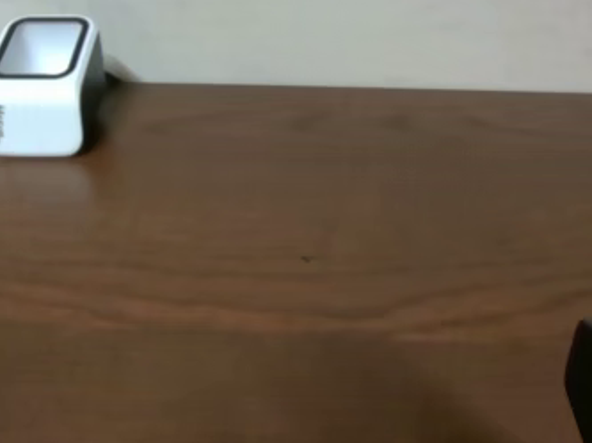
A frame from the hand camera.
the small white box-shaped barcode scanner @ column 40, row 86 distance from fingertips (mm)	422
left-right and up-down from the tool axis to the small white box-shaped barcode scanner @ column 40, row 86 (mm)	183 to the left, 58 down
